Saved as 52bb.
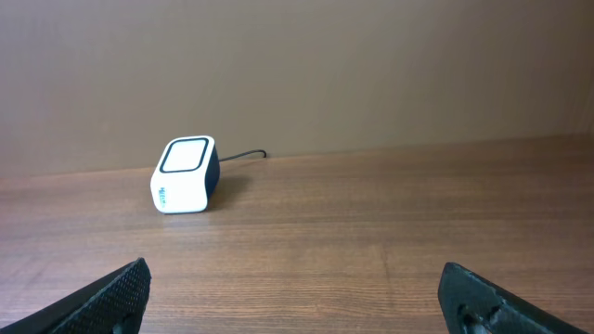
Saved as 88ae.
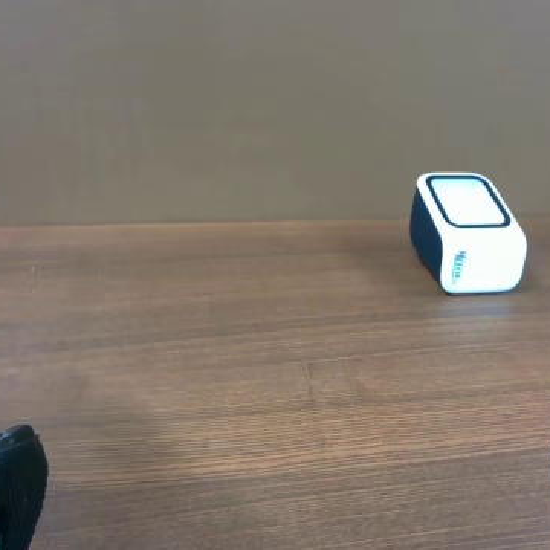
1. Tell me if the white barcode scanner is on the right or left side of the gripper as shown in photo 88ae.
right
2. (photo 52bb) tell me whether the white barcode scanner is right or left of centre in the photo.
left
